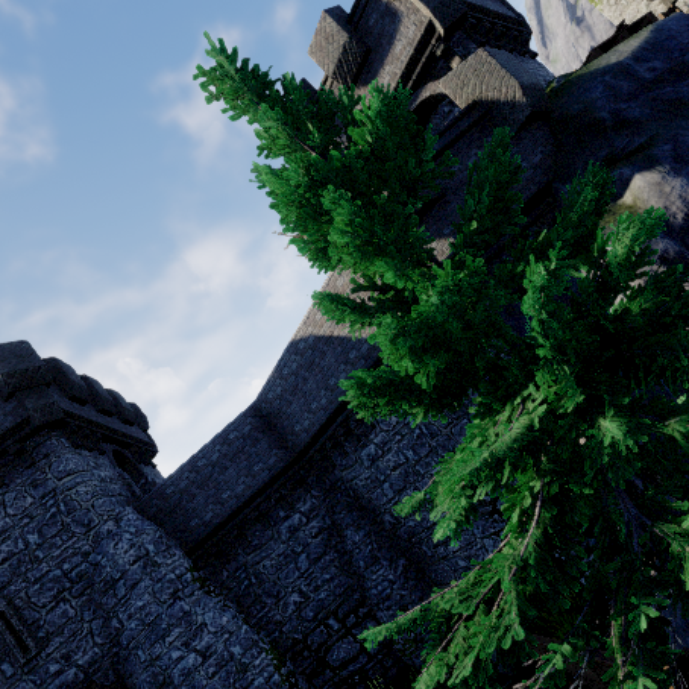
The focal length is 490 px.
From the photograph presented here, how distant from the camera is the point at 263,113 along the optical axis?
693 cm

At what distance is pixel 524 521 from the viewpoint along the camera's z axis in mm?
4907

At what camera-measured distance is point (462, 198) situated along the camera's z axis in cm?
1075

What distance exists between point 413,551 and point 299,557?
14.1ft

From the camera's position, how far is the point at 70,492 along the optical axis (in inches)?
659

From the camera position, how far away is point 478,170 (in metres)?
5.75

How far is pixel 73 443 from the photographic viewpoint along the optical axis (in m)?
18.0

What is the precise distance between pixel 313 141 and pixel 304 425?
11502 millimetres

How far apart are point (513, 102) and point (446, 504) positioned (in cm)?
951

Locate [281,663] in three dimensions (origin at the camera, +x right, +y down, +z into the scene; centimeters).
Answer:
(-192, 1014, 1540)

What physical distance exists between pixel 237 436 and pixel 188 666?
23.6ft

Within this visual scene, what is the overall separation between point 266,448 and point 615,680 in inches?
603

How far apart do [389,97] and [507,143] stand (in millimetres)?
1502

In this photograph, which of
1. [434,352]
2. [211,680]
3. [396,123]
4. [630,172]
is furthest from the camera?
[211,680]

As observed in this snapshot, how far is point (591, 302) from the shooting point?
4063 millimetres

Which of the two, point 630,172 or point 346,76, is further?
point 346,76

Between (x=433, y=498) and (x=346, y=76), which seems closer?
(x=433, y=498)

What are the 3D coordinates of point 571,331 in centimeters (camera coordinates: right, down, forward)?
(193, -11, 392)

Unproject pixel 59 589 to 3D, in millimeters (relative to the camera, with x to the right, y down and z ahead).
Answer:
(-8658, 7584, 15788)

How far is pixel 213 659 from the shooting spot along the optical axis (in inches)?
572

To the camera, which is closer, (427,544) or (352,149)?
(352,149)

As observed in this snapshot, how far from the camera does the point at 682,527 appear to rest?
3910 millimetres

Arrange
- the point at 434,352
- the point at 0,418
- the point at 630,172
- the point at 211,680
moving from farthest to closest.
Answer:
the point at 0,418 → the point at 211,680 → the point at 630,172 → the point at 434,352
